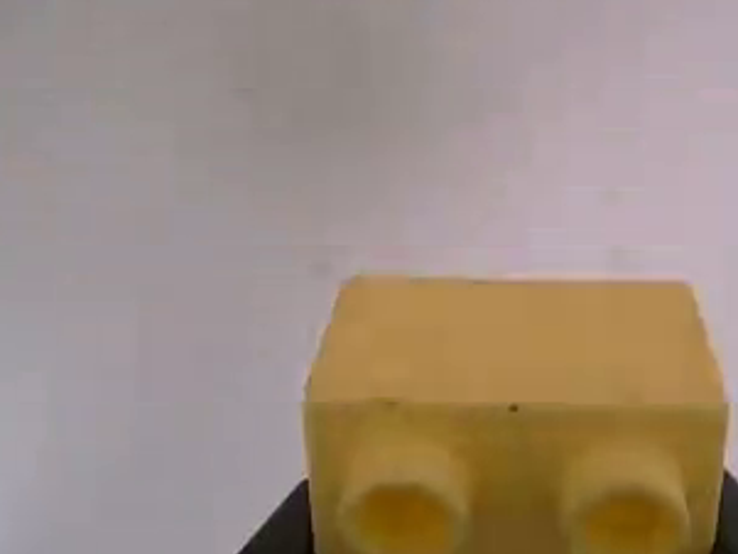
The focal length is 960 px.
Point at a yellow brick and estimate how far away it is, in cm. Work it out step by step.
Pixel: (518, 437)
Edges: (313, 501), (715, 508)
Apparent size = √((715 − 313)² + (508 − 501)²) = 402 px
Real size ≈ 3.2 cm
Distance from the camera = focal length × real size / apparent size = 960 × 3.2 / 402 = 7.6 cm
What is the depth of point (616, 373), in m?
0.08
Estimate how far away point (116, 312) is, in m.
0.18
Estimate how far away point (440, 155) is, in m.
0.18
